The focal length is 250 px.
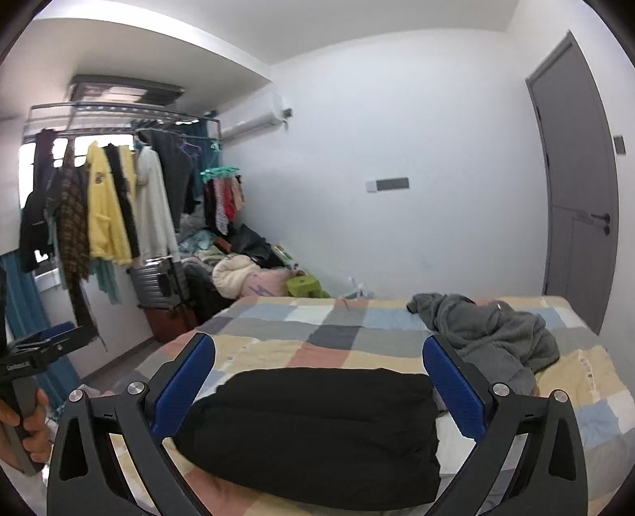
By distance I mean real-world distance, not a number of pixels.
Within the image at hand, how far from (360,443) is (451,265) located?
1780 millimetres

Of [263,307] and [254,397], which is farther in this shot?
[263,307]

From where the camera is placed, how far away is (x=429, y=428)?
0.327 m

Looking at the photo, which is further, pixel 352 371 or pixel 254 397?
pixel 352 371

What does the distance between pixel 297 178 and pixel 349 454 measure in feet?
6.751

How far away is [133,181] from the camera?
1.116 m

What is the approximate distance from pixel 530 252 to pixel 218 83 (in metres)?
2.979

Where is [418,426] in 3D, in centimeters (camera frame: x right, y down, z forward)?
(17.4, 28.8, 33.1)

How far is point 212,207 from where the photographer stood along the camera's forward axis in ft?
6.315

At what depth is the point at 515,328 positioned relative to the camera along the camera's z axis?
0.523m

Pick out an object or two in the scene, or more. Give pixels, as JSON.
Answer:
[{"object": "clothes rack", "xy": [125, 108]}]

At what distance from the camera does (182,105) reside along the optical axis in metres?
1.847

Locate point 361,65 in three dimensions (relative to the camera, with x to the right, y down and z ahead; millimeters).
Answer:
(369, -1600, 1594)

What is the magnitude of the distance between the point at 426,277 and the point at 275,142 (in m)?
1.744

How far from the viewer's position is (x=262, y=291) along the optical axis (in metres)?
1.971

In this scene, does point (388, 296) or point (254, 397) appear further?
point (388, 296)

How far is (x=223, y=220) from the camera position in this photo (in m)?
1.901

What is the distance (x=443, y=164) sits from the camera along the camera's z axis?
1607 mm
